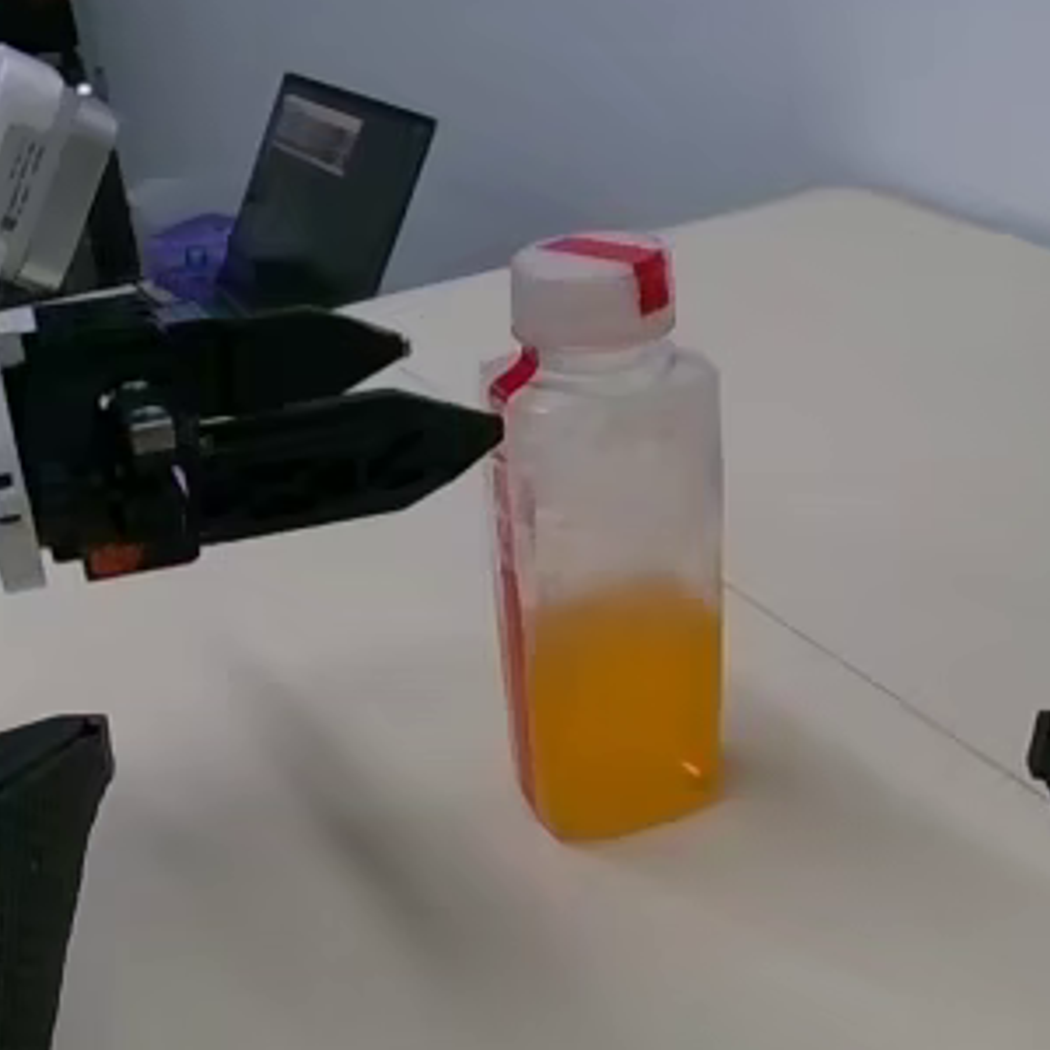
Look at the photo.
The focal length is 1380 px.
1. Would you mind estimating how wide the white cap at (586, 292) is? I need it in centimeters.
3.8
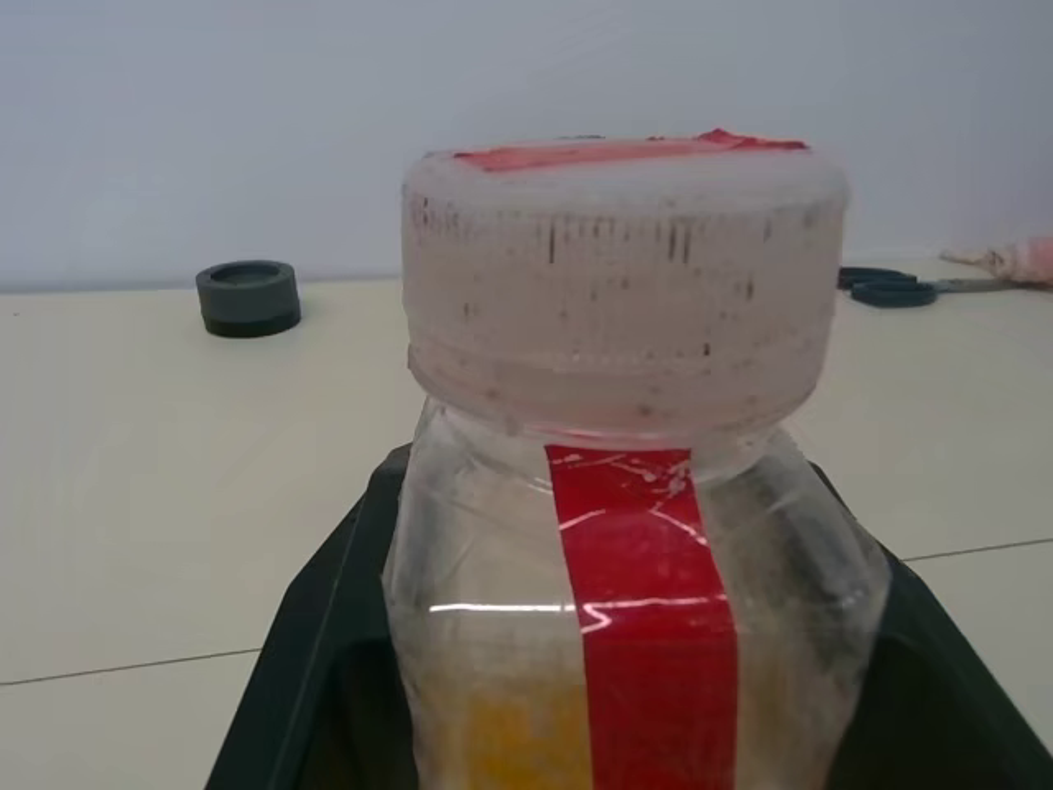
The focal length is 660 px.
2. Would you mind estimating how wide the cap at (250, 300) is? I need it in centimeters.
6.0
